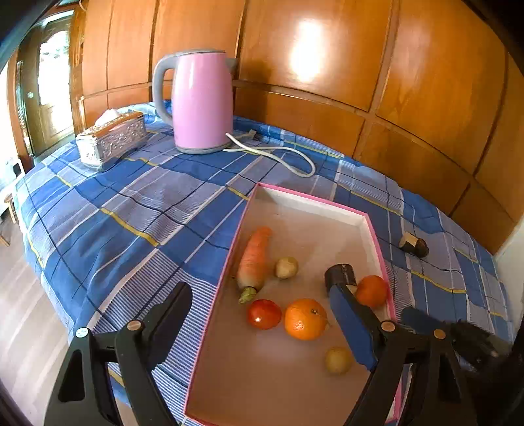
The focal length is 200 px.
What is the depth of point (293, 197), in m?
0.302
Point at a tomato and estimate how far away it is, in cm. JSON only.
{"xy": [264, 314], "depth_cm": 16.3}
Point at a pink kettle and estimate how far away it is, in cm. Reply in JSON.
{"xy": [200, 120], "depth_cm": 36.7}
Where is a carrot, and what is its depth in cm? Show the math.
Position in the image: (252, 272)
Opposite edges: (240, 261), (268, 268)
Span in the image = sqrt((268 - 240)**2 + (268 - 261)**2) = 29 px
Physical span ~ 2.9 cm
Distance from the camera = focal length * physical span / span in the image = 200 * 2.9 / 29 = 20.0 cm
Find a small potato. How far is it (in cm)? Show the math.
Position in the image: (286, 266)
Opposite edges: (274, 267), (298, 267)
Span in the image = 298 - 274 = 24 px
Physical span ~ 2.5 cm
Distance from the camera = focal length * physical span / span in the image = 200 * 2.5 / 24 = 20.8 cm
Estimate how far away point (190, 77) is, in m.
0.302
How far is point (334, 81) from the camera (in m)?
0.377
